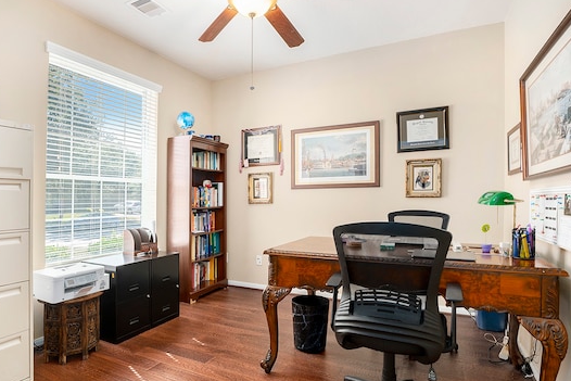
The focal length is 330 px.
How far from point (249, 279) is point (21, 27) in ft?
11.2

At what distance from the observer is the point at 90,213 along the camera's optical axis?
2.91 meters

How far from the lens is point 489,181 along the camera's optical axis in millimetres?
3285

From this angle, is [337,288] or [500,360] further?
[500,360]

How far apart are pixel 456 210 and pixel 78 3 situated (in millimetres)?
3948

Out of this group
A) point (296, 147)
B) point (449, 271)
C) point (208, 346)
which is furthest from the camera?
point (296, 147)

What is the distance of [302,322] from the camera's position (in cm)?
246

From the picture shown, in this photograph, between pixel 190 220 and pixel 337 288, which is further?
pixel 190 220

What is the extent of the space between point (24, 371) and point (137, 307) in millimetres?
891

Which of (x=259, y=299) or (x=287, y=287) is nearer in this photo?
(x=287, y=287)

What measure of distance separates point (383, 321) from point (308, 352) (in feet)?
3.80

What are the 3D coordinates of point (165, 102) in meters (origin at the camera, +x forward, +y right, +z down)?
(3.77, -1.42, -1.03)

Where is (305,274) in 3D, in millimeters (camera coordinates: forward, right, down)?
(2046, 121, 527)

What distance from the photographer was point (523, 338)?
2529 mm

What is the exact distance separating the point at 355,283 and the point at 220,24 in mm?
2092

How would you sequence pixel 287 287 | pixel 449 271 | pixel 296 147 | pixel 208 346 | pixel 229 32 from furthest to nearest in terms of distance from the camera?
pixel 296 147
pixel 229 32
pixel 208 346
pixel 287 287
pixel 449 271

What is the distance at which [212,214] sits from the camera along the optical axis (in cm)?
413

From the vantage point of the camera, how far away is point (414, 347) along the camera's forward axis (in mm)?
1453

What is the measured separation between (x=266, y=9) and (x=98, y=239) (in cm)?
249

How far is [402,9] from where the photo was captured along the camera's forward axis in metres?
3.00

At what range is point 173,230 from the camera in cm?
369

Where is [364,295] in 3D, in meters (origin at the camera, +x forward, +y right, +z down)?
(1.60, 0.38, 0.51)

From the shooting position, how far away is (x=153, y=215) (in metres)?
3.55
